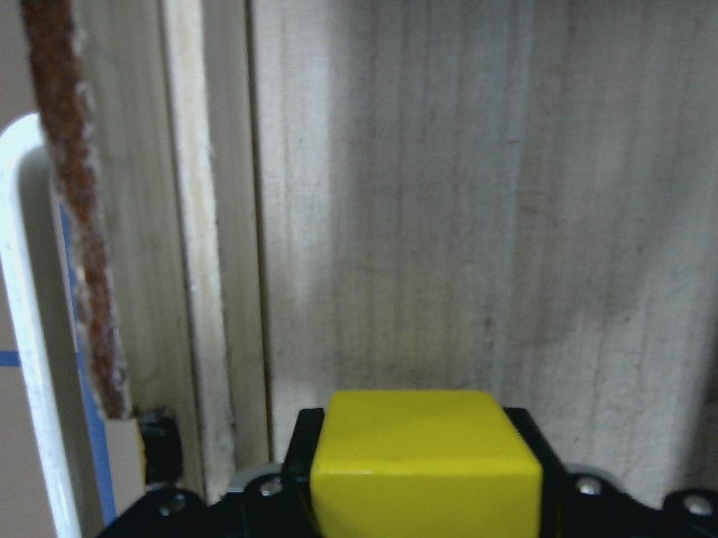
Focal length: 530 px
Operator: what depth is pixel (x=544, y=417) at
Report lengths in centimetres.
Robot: 17.1 centimetres
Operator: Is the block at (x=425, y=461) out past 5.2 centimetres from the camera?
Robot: Yep
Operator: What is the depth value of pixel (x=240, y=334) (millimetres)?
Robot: 138 millimetres
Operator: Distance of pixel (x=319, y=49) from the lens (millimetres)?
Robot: 144 millimetres
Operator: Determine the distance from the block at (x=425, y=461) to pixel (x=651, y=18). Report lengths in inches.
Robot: 5.0 inches
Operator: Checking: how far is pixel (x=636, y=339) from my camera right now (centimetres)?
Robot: 16.3 centimetres
